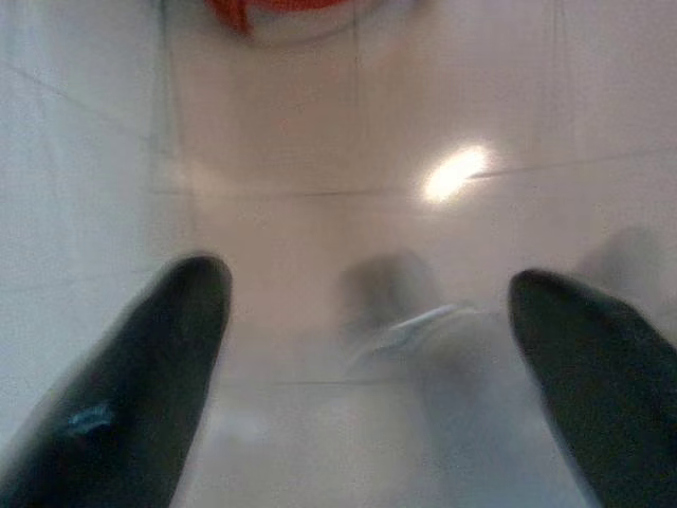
the spot at pixel x=636, y=339 depth (from camera) - 7cm
true distance the spot at pixel x=215, y=288 to the spot at pixel x=442, y=291 - 53cm
the spot at pixel x=390, y=144 z-depth - 60cm
the spot at pixel x=604, y=315 depth from viewpoint - 7cm
